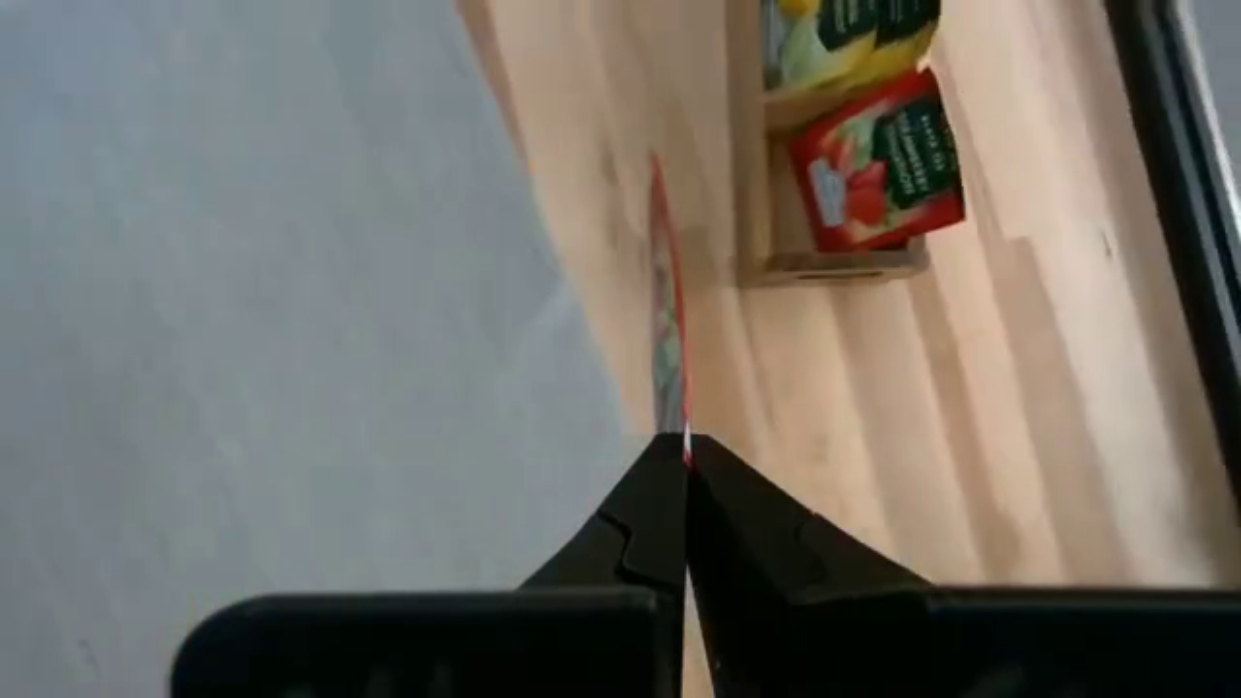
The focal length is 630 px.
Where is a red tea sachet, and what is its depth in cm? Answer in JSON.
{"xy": [877, 171], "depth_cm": 27.5}
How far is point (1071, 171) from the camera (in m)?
0.335
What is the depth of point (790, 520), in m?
0.071
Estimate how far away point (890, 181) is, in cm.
27.2
